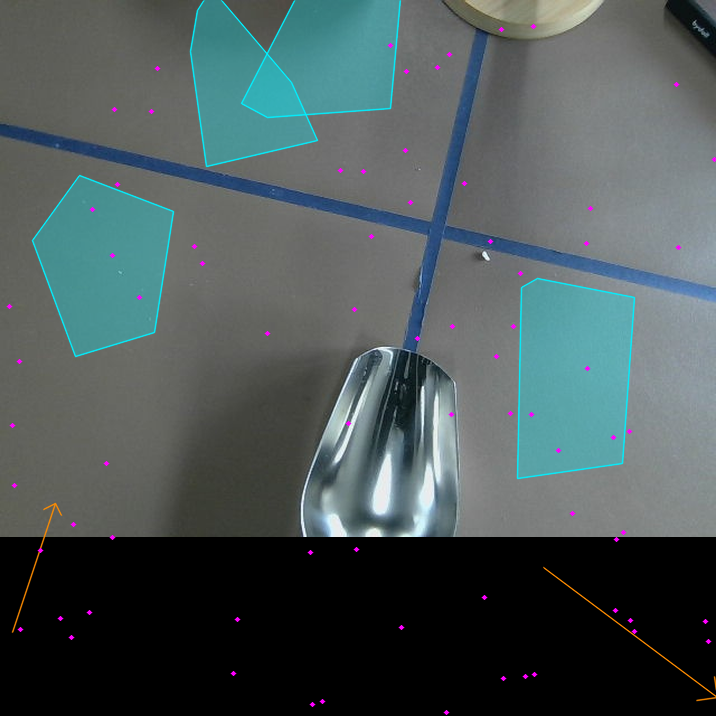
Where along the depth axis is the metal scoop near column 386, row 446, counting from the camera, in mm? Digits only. 334
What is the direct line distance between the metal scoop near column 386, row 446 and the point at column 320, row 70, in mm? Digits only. 275
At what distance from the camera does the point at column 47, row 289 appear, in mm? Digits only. 370
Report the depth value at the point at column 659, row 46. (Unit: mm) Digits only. 393
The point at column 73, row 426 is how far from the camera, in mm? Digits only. 359
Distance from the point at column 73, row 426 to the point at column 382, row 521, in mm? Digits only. 222
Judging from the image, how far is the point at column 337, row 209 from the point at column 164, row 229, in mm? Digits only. 127
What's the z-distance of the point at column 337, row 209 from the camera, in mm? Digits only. 378
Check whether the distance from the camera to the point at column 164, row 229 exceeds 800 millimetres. Nope.
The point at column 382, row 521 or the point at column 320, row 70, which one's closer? point at column 382, row 521
